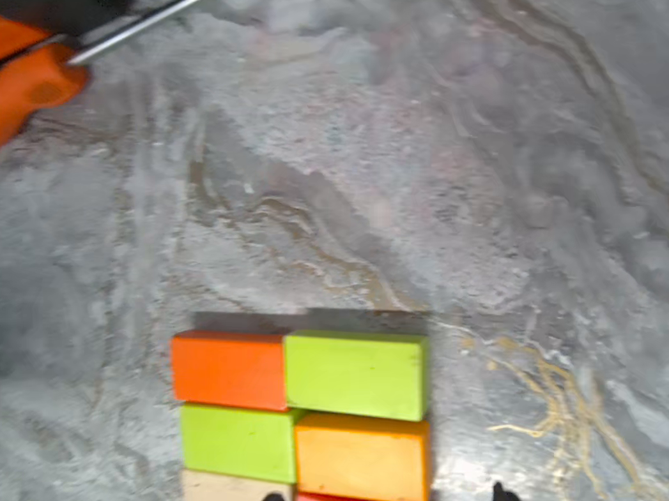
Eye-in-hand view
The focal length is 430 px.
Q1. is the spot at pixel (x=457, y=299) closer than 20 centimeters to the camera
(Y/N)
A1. Y.

